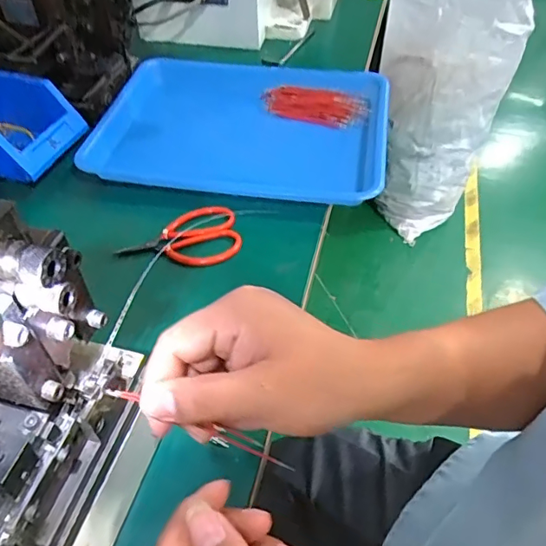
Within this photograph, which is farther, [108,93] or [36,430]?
[108,93]

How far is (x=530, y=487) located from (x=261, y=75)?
551 mm

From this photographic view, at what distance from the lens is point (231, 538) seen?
0.220 meters

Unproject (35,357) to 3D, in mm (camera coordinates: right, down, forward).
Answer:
(-101, 36, 214)

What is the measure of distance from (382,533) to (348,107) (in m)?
0.469

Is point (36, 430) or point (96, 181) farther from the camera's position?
point (96, 181)

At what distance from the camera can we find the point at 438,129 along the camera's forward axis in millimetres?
1246

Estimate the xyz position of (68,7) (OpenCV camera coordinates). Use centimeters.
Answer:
(-22.8, -29.6, 56.4)

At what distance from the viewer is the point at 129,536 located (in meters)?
0.328

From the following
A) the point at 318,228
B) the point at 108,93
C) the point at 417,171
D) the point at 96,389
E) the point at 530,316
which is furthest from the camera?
the point at 417,171

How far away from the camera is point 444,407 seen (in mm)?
304

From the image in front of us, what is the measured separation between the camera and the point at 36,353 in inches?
8.48

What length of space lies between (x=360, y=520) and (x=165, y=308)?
281 mm

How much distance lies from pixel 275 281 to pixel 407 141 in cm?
94.7

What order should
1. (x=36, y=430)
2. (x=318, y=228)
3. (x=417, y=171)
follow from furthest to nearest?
1. (x=417, y=171)
2. (x=318, y=228)
3. (x=36, y=430)

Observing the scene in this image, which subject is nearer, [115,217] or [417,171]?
[115,217]

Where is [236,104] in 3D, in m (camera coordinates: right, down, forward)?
(-0.047, -0.217, 0.651)

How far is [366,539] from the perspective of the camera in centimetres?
48.1

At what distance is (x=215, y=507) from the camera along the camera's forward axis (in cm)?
23.4

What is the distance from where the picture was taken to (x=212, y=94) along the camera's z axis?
2.136ft

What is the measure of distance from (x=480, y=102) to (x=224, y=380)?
1.126 m

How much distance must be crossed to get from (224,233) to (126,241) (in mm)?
96

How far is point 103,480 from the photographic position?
287 millimetres
